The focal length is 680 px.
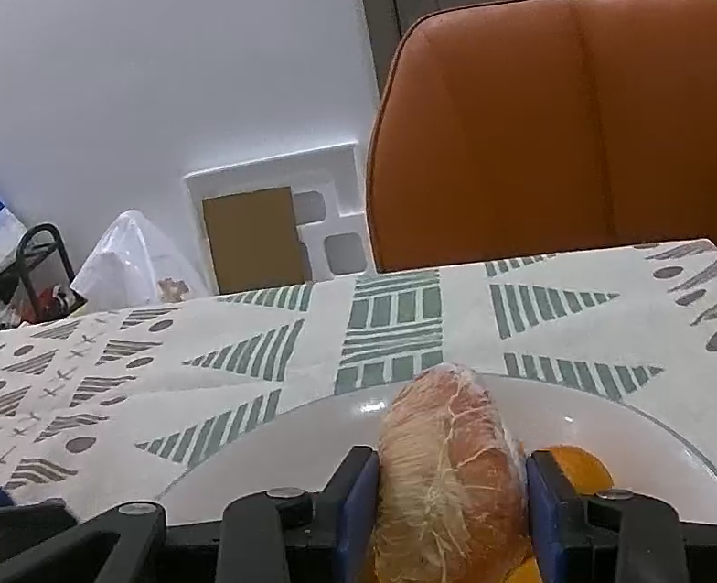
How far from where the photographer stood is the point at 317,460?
26.2 cm

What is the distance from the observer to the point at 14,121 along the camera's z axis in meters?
1.752

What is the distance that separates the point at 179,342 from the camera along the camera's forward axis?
0.438 metres

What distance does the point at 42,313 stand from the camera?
5.900 ft

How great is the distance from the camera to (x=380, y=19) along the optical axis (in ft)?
4.951

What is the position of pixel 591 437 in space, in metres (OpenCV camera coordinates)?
(0.081, 0.052, 0.226)

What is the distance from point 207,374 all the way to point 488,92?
393mm

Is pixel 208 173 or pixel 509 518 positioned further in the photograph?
pixel 208 173

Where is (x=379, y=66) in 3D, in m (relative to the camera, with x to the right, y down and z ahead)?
(0.039, -0.532, 1.560)

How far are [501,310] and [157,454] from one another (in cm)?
20.4

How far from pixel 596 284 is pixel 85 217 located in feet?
5.716

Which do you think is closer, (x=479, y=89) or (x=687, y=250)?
(x=687, y=250)

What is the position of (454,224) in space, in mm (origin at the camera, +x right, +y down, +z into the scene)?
(85, -60, 609)

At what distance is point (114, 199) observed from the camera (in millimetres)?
1811

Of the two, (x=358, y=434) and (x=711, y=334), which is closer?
(x=358, y=434)

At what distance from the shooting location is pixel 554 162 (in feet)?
2.096

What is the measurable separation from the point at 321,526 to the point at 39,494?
0.271m

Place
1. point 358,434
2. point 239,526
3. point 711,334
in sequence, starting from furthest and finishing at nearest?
point 711,334 > point 358,434 > point 239,526

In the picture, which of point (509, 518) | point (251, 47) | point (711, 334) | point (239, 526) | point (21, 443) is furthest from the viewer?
point (251, 47)

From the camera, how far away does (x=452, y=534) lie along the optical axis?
0.387 feet

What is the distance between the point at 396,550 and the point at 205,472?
149 mm

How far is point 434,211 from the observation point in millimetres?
604
